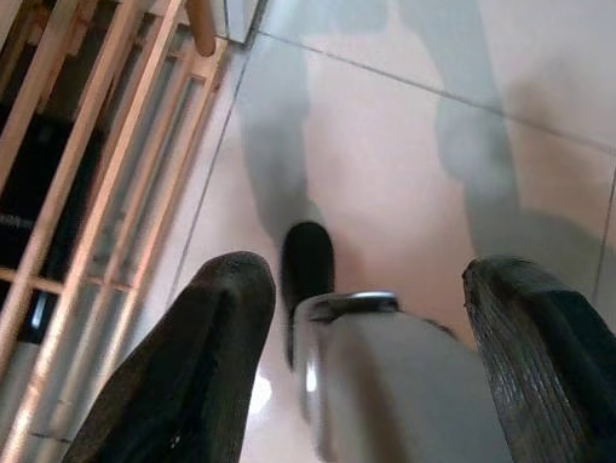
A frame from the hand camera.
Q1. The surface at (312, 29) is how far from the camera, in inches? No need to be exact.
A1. 27 inches

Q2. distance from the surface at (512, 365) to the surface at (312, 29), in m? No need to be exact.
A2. 0.67 meters

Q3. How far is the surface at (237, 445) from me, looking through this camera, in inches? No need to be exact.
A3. 3 inches

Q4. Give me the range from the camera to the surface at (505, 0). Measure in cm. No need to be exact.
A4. 70 centimeters

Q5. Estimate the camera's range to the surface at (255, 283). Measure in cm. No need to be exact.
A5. 9 centimeters

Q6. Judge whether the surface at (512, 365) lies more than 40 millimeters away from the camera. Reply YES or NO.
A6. YES

